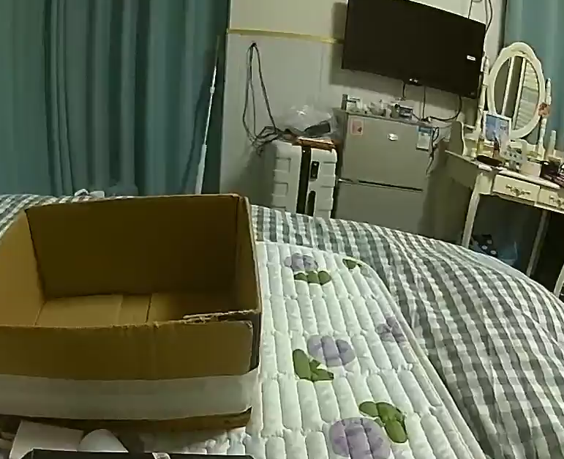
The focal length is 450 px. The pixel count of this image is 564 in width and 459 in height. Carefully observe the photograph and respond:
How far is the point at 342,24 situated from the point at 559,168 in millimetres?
1240

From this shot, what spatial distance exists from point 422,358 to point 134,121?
2.119 m

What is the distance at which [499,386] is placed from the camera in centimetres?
31.7

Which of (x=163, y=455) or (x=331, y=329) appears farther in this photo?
(x=331, y=329)

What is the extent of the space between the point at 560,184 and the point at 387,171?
87.9cm

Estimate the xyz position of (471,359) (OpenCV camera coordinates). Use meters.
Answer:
(0.167, 0.103, 0.356)

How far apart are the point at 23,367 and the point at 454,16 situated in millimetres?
2375

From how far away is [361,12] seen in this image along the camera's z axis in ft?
6.518

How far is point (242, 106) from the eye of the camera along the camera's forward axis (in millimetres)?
2164

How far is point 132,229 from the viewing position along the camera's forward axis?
411 millimetres

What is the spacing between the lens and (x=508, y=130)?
6.887 ft

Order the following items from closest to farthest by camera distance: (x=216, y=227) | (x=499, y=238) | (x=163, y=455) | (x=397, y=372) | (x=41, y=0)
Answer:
(x=163, y=455) → (x=397, y=372) → (x=216, y=227) → (x=41, y=0) → (x=499, y=238)

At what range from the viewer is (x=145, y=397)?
0.897 feet

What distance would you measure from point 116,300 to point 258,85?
1.880m

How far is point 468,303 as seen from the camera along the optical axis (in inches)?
17.53

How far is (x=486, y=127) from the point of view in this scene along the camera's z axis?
208.5 centimetres

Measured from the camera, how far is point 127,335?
249 millimetres

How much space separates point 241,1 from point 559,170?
170.6 centimetres

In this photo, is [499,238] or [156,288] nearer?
[156,288]

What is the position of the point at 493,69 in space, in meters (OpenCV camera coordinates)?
(1.081, -0.873, 2.049)

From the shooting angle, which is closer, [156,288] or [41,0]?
[156,288]

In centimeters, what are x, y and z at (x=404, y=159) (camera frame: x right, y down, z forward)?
(52.8, -31.7, 191.1)

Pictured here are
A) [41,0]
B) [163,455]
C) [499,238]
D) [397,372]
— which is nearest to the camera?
[163,455]
